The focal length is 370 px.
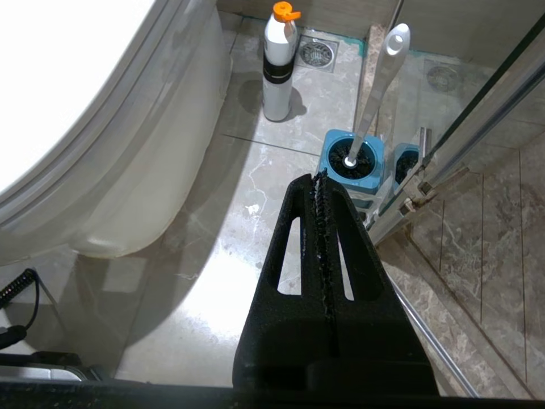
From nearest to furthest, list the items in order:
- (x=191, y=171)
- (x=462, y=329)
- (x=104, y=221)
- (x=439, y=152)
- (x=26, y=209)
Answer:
(x=26, y=209) → (x=439, y=152) → (x=104, y=221) → (x=462, y=329) → (x=191, y=171)

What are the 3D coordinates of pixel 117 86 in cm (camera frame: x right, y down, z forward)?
(-14.0, -10.6, 33.1)

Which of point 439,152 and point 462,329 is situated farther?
point 462,329

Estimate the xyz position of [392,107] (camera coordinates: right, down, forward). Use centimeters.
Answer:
(25.5, -20.8, 78.2)

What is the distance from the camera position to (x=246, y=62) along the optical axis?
850mm

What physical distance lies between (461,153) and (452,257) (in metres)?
0.372

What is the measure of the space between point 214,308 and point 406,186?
1.260ft

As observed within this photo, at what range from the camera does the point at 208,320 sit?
0.629 m

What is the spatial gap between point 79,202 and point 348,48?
2.395 ft

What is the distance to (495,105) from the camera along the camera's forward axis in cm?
28.7

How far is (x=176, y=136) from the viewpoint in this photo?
602mm

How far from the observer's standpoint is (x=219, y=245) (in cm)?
68.1

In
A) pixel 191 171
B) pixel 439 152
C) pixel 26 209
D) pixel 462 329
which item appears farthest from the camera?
pixel 191 171

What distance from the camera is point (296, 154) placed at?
0.764 meters

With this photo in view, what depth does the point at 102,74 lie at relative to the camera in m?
0.313

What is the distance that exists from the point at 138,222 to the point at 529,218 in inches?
28.15

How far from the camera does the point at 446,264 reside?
2.120 ft

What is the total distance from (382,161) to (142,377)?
1.691 feet

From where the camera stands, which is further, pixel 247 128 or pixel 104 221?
pixel 247 128

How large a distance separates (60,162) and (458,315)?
2.002 feet

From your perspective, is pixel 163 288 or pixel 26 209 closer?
pixel 26 209

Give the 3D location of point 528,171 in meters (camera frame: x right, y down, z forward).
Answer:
(0.523, -0.067, 0.739)

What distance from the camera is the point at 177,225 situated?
693 millimetres
